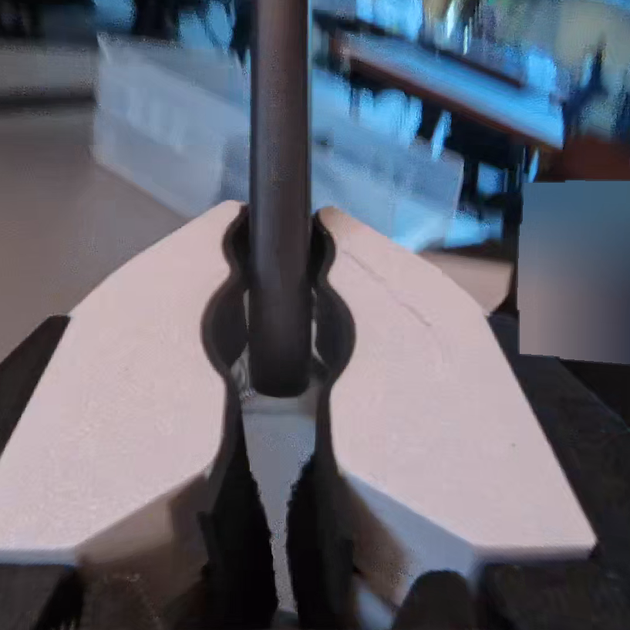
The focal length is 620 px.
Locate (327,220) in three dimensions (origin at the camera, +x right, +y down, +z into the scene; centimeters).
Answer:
(0.2, -1.9, 11.8)

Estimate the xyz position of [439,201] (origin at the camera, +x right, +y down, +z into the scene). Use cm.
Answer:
(12.0, -11.6, 61.4)

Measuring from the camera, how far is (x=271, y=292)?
4.30 inches

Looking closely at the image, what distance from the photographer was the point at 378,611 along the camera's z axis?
21.2 centimetres

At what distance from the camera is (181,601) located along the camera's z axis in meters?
0.209

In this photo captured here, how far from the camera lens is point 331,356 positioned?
0.106m

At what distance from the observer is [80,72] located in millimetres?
767

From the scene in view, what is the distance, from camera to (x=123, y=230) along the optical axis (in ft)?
1.467

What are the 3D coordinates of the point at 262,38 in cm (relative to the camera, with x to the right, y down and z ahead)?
(-1.0, -5.0, 10.6)

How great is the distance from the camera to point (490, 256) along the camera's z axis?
0.865ft

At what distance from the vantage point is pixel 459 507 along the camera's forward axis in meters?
0.070

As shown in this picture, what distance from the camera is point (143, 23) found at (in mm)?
3160
